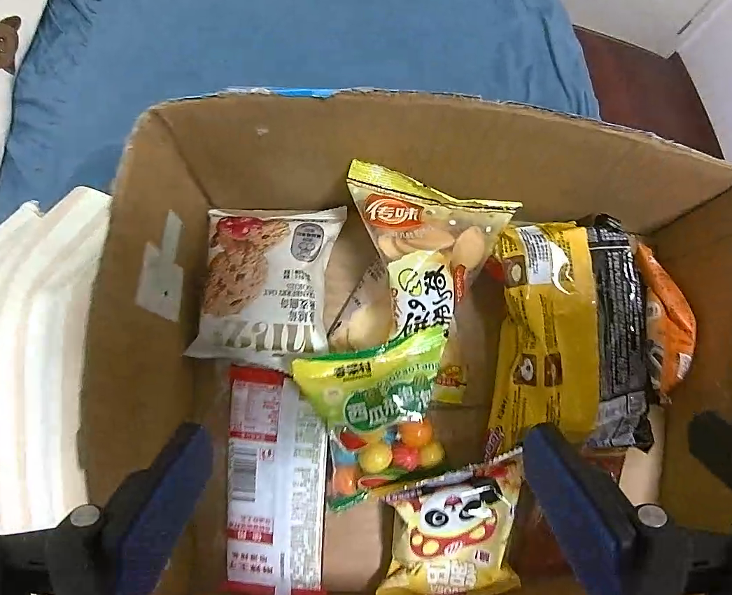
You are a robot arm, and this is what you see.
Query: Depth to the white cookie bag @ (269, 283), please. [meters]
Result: Roughly 0.219 meters
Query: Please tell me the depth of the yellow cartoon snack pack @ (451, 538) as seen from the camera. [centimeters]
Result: Roughly 19.9 centimeters
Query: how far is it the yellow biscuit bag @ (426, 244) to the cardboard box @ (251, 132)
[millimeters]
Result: Roughly 96 millimeters
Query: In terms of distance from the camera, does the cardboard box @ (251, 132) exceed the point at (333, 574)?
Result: No
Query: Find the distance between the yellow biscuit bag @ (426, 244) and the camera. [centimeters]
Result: Roughly 20.4 centimeters
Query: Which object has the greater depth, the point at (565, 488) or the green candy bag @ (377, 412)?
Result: The green candy bag @ (377, 412)
